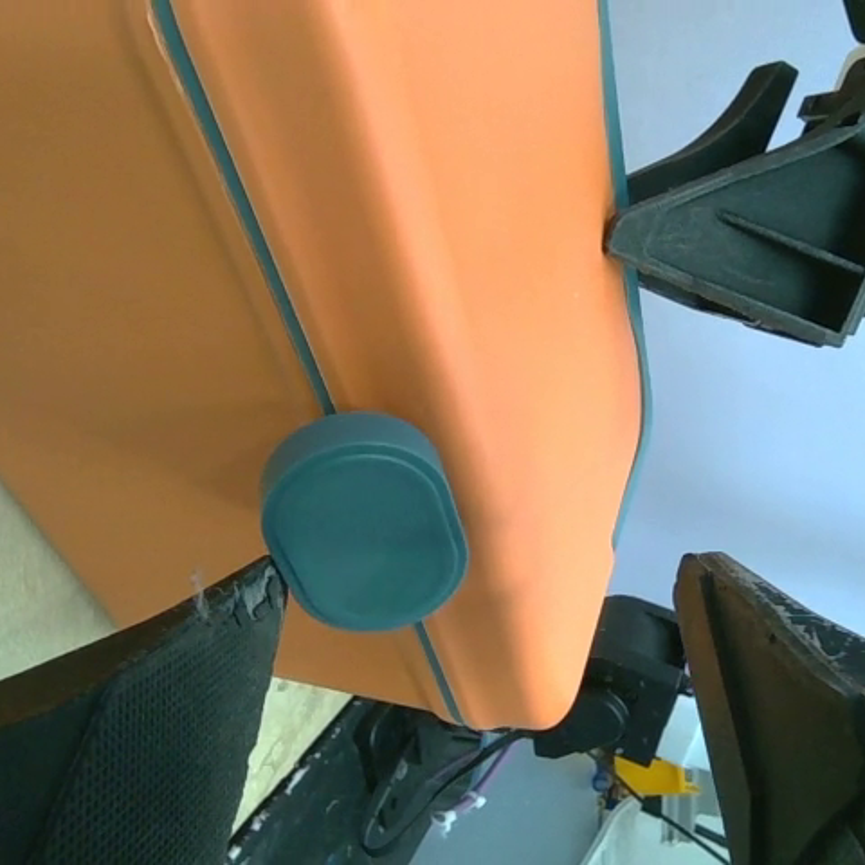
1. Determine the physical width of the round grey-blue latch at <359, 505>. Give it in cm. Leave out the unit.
3.4
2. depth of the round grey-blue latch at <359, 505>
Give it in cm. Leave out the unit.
13.8
